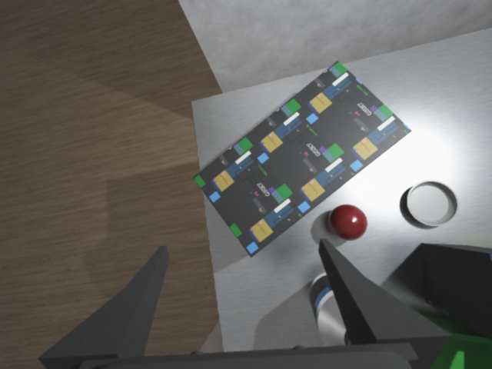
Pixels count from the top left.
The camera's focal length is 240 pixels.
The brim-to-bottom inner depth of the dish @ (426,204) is 0.010 m.
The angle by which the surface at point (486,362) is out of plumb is 0 deg.
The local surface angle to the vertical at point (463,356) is 90 deg.
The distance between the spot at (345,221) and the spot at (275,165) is 0.117 m.
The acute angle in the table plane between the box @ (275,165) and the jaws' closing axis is 35 deg.
